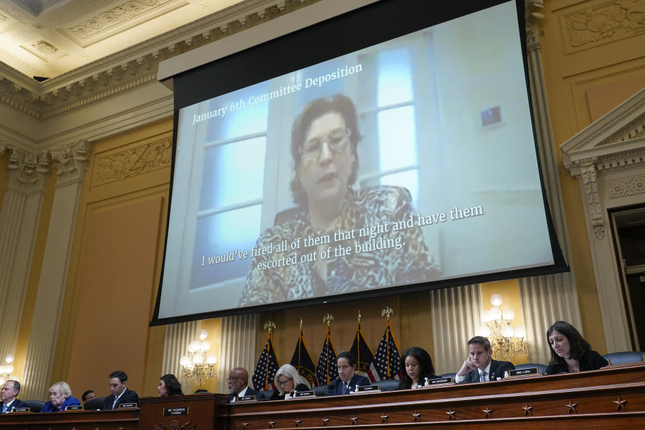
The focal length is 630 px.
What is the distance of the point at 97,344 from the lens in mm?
8578

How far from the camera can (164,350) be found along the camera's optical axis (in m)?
7.93

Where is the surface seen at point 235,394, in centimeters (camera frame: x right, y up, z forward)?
(-75, -154, 539)

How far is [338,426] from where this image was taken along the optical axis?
404 centimetres

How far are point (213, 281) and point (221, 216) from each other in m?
0.81

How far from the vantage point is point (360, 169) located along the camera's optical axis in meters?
6.69

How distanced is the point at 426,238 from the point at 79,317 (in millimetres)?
5469

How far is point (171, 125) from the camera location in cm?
936

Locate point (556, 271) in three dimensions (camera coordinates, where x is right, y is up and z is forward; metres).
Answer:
(1.97, -0.47, 5.27)

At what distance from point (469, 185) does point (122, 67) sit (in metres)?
6.28

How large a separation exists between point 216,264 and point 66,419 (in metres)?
2.57

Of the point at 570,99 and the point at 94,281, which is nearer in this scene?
the point at 570,99

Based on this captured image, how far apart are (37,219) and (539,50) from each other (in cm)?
793

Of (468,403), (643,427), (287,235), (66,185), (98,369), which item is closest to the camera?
(643,427)

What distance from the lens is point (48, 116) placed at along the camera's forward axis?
35.3ft

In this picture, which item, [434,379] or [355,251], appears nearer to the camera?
[434,379]

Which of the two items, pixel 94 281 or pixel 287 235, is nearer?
pixel 287 235

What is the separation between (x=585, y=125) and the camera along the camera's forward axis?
6.30 m

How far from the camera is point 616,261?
5.70m

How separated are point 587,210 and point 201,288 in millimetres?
4262

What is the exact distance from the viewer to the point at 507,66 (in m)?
6.23

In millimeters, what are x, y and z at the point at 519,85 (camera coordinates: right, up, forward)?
(1911, 1258, 6098)

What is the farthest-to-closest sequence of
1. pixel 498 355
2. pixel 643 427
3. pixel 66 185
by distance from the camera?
1. pixel 66 185
2. pixel 498 355
3. pixel 643 427
